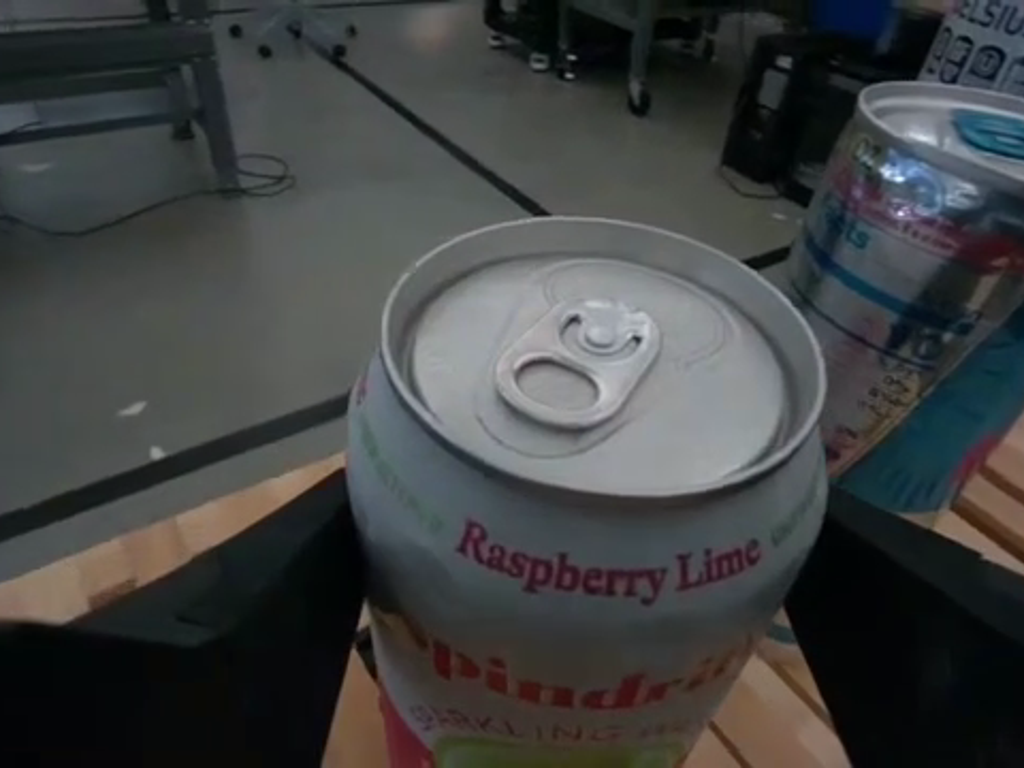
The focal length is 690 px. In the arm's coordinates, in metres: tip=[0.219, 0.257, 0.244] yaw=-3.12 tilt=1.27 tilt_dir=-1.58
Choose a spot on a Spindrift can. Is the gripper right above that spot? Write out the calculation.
Spindrift can: pixel (583, 491)
Where the gripper would land: (586, 510)
Gap right in the image ≈ -0.007 m
Gap up in the image ≈ -0.026 m (measured parallel to the ground, though from here the point appears above the landing spot)
Image right, in the arm's axes = (cos(yaw), sin(yaw)) = (cos(-3.12), sin(-3.12)) = (-1.000, -0.022)
Image up, in the arm's axes = (-sin(yaw), cos(yaw)) = (0.022, -1.000)
Move = gap right × image right + gap up × image up = -0.007 × (-1.000, -0.022) + (-0.026) × (0.022, -1.000) = (0.006, 0.026) m
Target = tip + move = (0.219, 0.257) + (0.006, 0.026) = (0.225, 0.283) m
Length of the move = √(0.006² + 0.026²) = 0.027 m
Lined up (within 0.02 m)? 0.027 ≥ 0.02, so no
